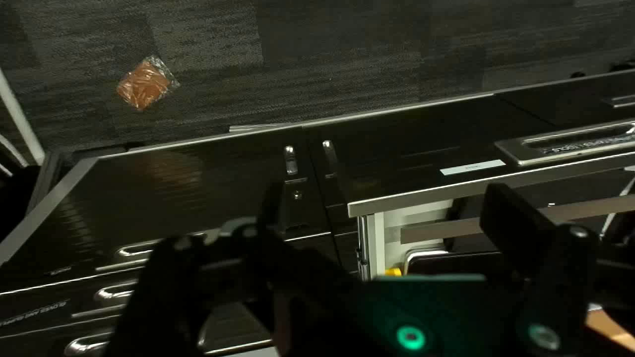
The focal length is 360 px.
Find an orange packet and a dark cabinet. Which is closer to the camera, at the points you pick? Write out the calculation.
Orange packet: at (147, 84), depth ~ 120.0 cm
Dark cabinet: at (223, 184), depth ~ 85.8 cm
Compare the depths: 85.8 < 120.0
Closer to the camera: dark cabinet
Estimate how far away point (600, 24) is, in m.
1.351
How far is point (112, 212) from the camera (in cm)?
79.8
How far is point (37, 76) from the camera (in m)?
1.146
